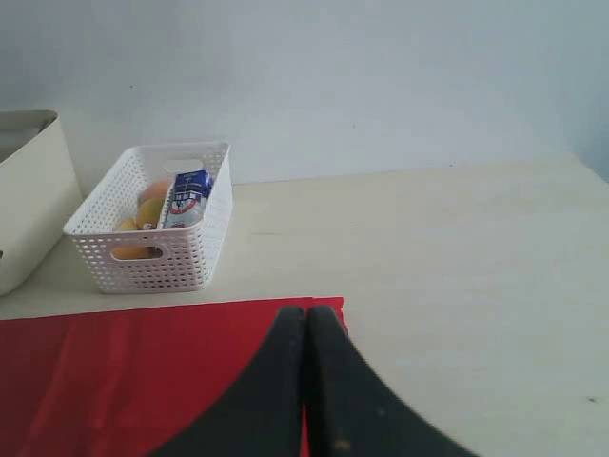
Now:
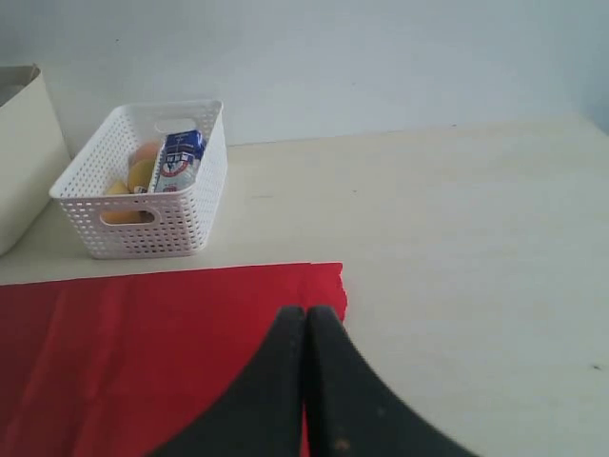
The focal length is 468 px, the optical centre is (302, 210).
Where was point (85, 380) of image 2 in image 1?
[91, 412]
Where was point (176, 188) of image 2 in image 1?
[184, 225]
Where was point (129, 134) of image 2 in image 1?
[140, 174]
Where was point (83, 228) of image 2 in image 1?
[93, 264]
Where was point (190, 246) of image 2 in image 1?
[196, 281]
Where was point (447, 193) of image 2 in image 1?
[445, 230]
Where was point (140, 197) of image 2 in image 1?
[149, 233]
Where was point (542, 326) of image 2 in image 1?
[540, 359]
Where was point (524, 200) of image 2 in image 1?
[520, 237]
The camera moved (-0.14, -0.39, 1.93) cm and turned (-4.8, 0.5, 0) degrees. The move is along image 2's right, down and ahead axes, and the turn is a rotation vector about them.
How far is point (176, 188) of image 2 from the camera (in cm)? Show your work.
In image 1: (184, 225)
Lens distortion: small
Without the rotation = (184, 225) rotated by (4.8, -0.5, 0) degrees = (180, 186)
Disparity in x = 180 − 176 = 4 px, too small to triangulate
Depth by eye ≈ 49.4 cm
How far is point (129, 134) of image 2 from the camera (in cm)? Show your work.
In image 1: (140, 174)
Lens distortion: small
Without the rotation = (140, 174) rotated by (4.8, -0.5, 0) degrees = (134, 134)
Disparity in x = 134 − 129 = 5 px, too small to triangulate
Depth by eye ≈ 62.4 cm
